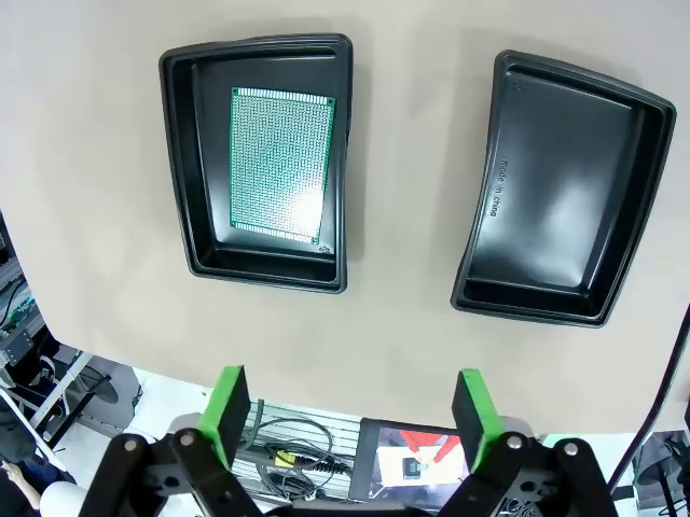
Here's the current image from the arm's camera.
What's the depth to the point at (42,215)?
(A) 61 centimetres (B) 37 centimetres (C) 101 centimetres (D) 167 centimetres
B
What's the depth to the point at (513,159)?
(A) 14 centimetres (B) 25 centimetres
B
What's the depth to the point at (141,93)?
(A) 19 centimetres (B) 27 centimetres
B
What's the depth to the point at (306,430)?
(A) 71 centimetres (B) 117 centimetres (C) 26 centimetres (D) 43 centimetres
A
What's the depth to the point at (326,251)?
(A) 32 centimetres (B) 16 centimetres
A
